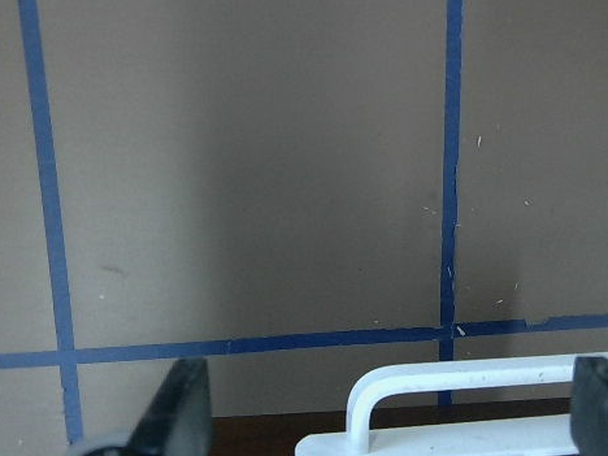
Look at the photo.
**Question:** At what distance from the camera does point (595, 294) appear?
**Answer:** 399 millimeters.

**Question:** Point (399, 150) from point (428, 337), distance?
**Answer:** 125 millimeters.

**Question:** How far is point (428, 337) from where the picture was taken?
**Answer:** 398 millimeters.

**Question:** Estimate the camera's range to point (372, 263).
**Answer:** 386 millimeters.

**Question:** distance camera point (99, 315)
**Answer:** 383 millimeters.

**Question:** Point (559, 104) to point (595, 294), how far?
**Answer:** 131 millimeters.

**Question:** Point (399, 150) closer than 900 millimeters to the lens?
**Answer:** Yes.

